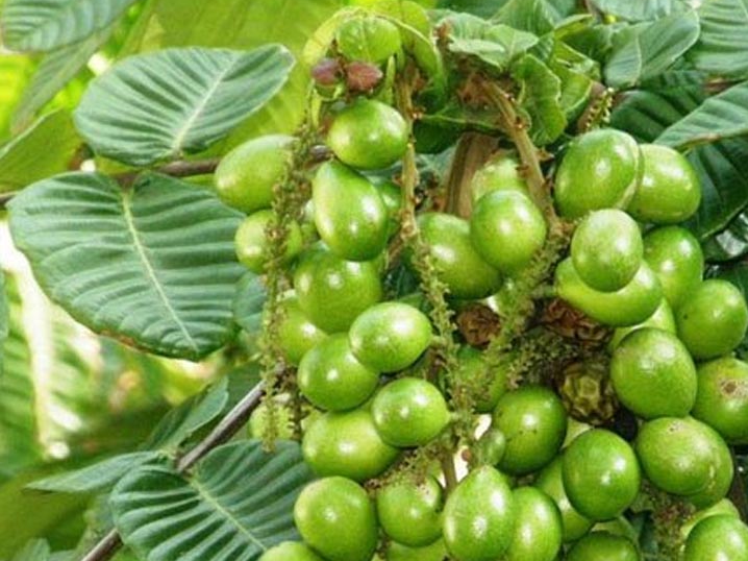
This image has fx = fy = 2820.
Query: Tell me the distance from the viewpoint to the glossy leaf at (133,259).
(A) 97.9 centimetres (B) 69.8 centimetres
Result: A
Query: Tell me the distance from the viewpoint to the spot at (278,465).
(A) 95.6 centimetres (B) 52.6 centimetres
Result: A
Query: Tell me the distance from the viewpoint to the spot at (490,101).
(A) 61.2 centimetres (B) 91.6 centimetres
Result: B
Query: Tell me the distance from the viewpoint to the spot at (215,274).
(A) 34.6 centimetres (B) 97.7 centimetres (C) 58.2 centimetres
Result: B
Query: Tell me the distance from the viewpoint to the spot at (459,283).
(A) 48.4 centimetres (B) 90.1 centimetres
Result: B
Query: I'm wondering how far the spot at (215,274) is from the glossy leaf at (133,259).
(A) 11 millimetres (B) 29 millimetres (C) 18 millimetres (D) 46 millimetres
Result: B
